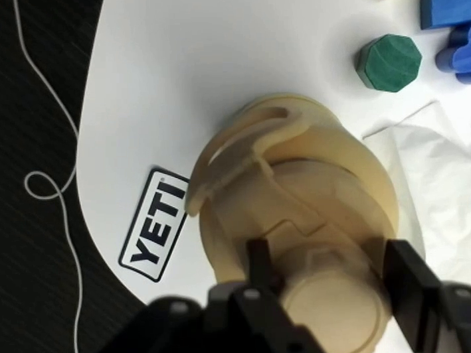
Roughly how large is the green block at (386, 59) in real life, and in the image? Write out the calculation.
Physical span ≈ 3.9 cm
Edge pixels: (375, 40), (403, 88)
Span in pixels = sqrt((403 - 375)^2 + (88 - 40)^2) = 56 px
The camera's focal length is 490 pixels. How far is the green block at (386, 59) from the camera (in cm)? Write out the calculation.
Depth = focal length * physical span / span in pixels = 490 * 3.9 / 56 = 34.1 cm
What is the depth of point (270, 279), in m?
0.137
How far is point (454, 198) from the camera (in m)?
0.362
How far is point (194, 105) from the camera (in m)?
0.404
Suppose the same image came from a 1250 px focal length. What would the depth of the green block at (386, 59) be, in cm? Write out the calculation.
Depth = focal length * physical span / span in pixels = 1250 * 3.9 / 56 = 87.1 cm
